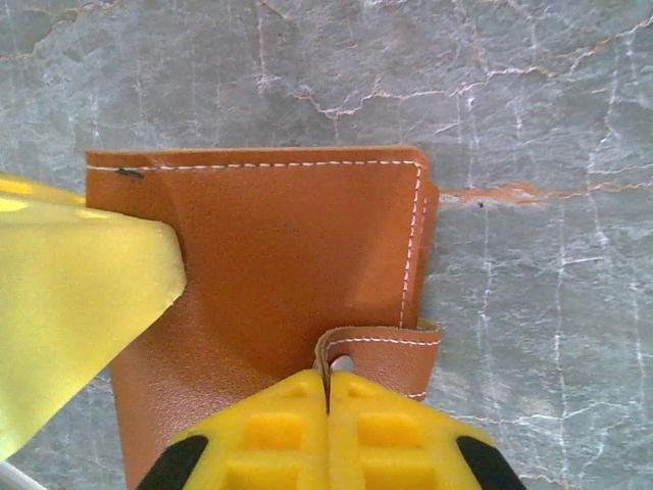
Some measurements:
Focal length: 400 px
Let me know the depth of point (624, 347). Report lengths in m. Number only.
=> 0.104
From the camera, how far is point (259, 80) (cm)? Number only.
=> 12.7
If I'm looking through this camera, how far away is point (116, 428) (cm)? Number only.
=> 17.0
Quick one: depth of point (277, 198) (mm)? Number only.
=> 98
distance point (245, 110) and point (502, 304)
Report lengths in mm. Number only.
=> 99
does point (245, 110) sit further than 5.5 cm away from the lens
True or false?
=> true
